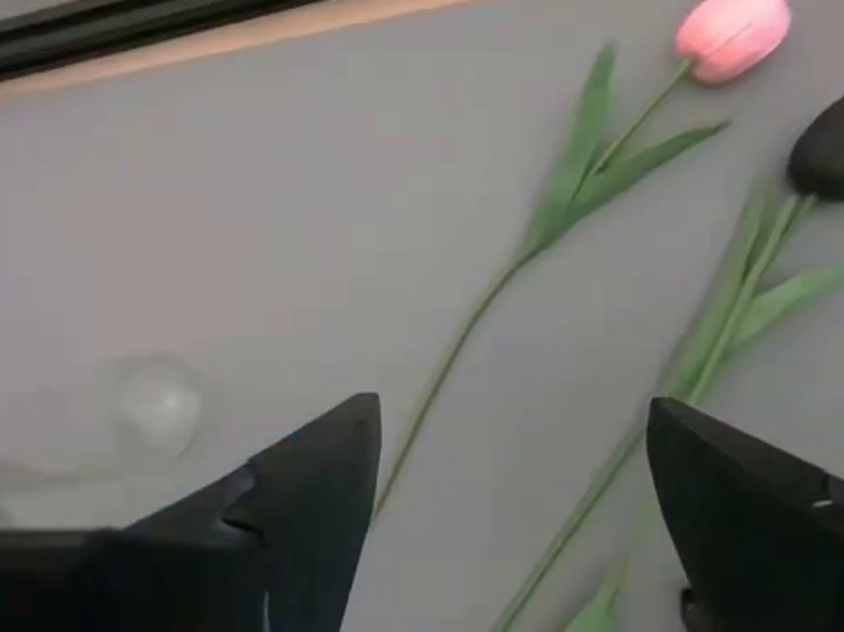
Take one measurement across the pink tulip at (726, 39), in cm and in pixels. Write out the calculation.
Physical span ≈ 4.5 cm
Edge pixels: (676, 39), (782, 39)
Span in pixels = 782 − 676 = 106 px
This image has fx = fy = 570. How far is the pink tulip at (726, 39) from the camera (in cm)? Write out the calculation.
Depth = focal length × physical span / span in pixels = 570 × 4.5 / 106 = 24.2 cm
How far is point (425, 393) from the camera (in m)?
0.287
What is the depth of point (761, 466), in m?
0.075
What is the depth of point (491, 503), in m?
0.282
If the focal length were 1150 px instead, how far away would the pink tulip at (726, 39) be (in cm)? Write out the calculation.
Depth = focal length × physical span / span in pixels = 1150 × 4.5 / 106 = 48.8 cm
